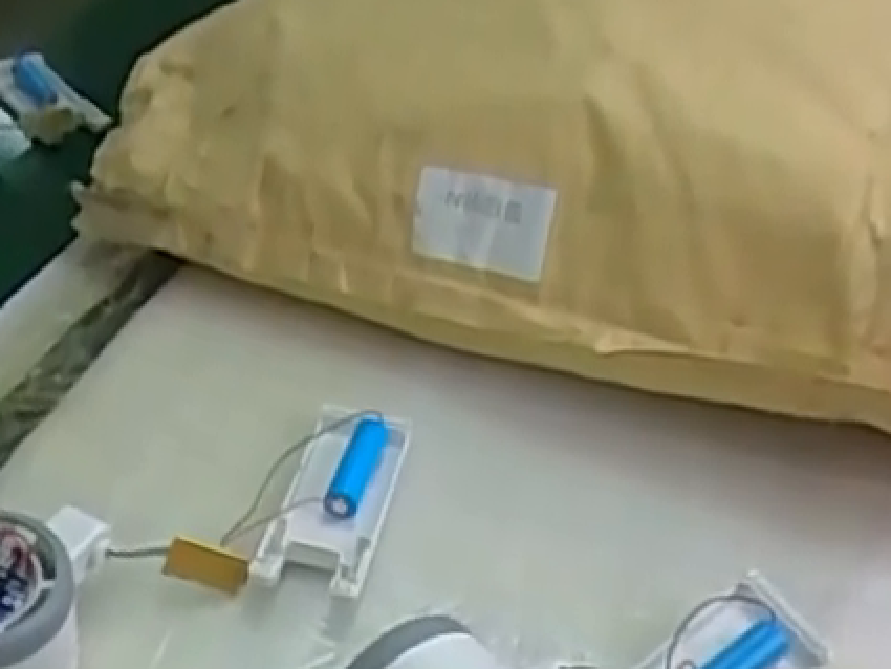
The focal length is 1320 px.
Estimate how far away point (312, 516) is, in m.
0.502
